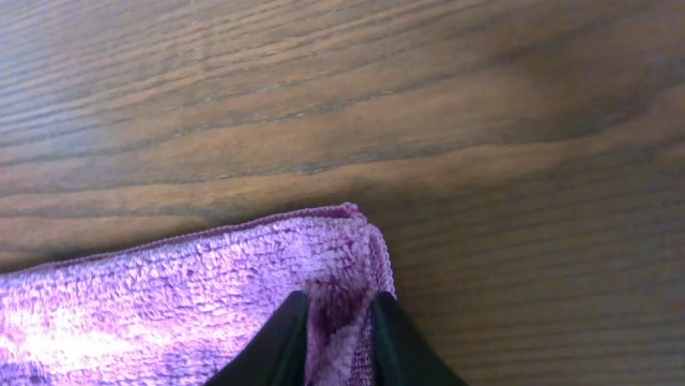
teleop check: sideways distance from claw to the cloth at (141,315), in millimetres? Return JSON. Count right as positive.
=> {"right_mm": -73}
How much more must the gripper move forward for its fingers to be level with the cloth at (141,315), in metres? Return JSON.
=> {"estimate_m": 0.024}
